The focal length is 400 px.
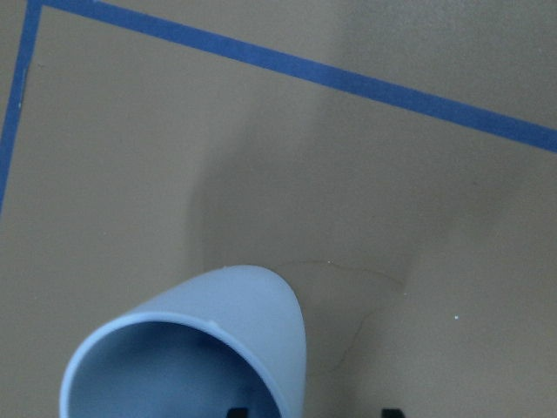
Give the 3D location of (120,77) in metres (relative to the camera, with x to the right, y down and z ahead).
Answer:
(-0.090, -0.074, 0.228)

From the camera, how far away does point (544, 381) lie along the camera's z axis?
0.206 metres

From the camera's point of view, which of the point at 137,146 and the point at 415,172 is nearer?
the point at 415,172

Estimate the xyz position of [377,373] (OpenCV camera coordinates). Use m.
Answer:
(0.054, 0.091, 0.221)

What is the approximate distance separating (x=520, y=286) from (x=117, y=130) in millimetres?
233

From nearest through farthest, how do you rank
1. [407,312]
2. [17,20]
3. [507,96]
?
[507,96] < [407,312] < [17,20]

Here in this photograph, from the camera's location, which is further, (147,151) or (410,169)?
(147,151)

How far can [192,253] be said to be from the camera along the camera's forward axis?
0.761 feet

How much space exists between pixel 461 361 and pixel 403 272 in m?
0.057

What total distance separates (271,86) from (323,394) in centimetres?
17.4

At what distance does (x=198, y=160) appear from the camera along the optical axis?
225 millimetres

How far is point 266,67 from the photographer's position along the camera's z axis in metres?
0.212

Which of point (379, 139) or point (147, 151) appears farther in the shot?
point (147, 151)

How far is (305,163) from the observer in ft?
0.704

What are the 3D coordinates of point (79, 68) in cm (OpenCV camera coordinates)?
(-11.5, -8.1, 23.2)

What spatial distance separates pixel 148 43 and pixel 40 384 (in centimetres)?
22.7

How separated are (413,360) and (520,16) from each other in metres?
0.180

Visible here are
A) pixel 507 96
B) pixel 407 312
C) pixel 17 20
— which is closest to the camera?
pixel 507 96

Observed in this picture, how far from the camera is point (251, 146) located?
0.219m

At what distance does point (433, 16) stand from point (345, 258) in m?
0.129

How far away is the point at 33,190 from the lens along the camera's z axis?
24.6 centimetres

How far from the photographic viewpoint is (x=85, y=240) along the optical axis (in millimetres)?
244

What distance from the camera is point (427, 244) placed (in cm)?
20.8
